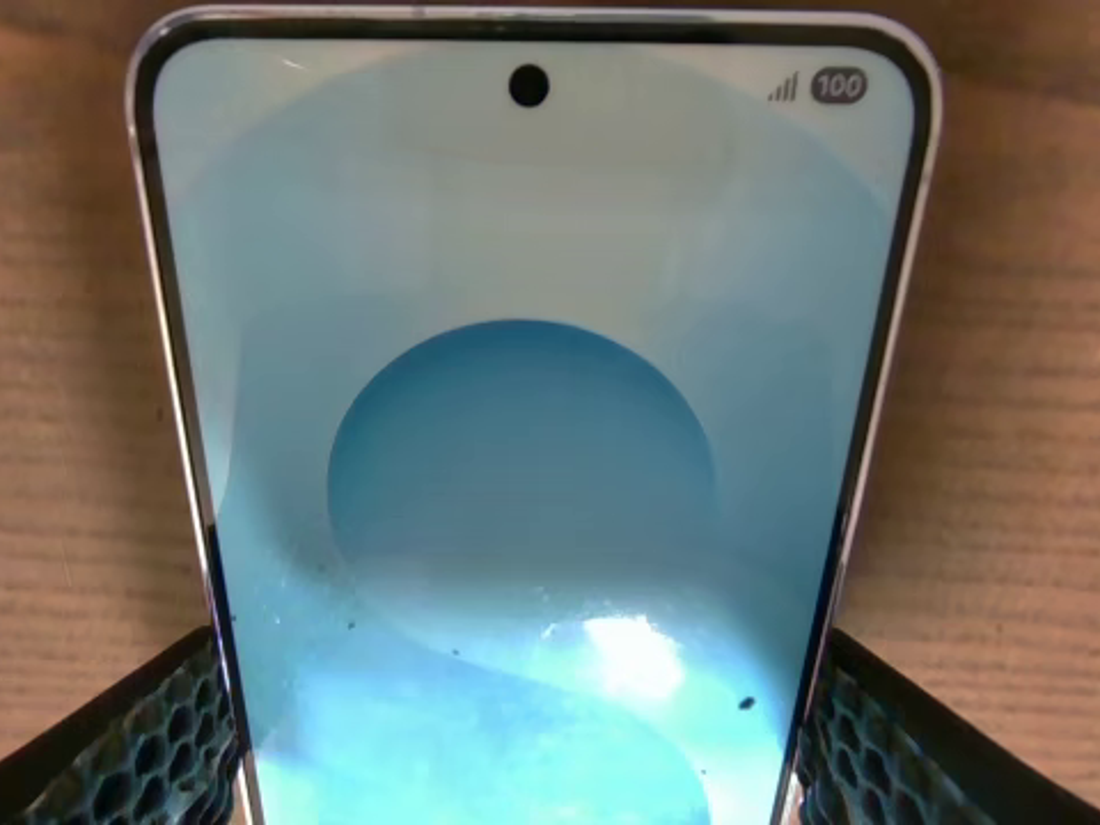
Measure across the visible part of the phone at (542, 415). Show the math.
Actual size ≈ 7.3 cm
Endpoints: (177, 415), (876, 415)
Size in the image = 876 − 177 = 699 px
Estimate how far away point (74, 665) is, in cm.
9.8
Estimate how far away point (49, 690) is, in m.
0.100
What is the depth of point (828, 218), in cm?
7.0
